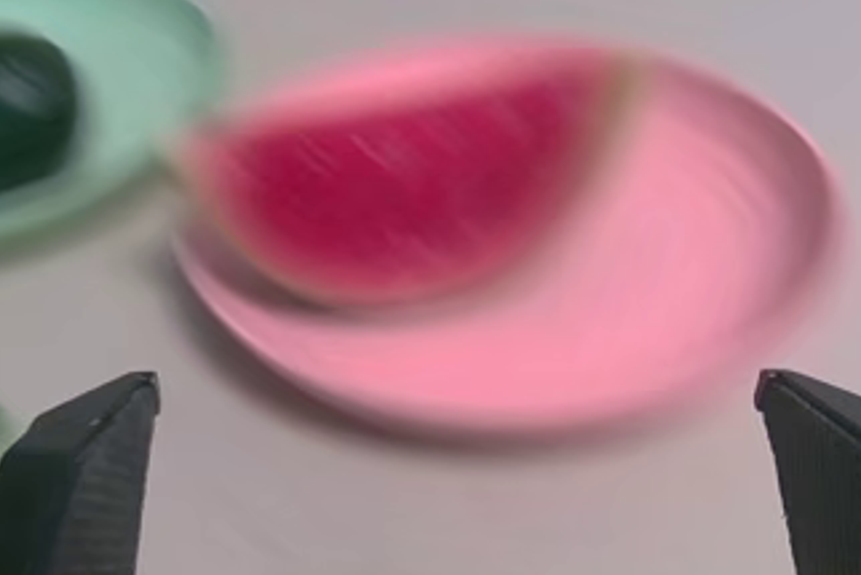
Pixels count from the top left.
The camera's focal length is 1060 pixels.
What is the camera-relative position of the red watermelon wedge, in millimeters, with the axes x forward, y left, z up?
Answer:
(286, -1, 38)
